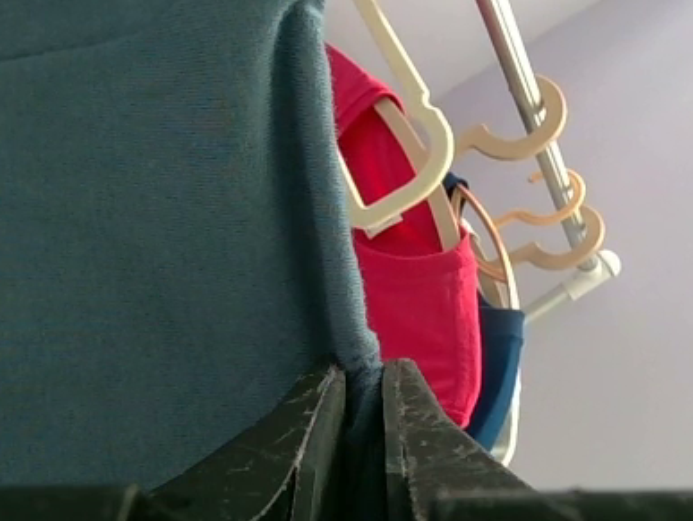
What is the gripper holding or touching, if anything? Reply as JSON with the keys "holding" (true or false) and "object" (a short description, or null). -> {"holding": true, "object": "teal fabric garment"}
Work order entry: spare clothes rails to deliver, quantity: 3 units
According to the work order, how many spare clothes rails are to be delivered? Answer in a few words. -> 3 units
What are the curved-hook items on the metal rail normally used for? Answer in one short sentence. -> They are used to hang clothes on a rail.
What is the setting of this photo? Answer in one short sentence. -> It is an indoor spot with clothes hanging from a metal rail near a plain pale wall.
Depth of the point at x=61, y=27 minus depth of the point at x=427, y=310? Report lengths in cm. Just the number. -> -34
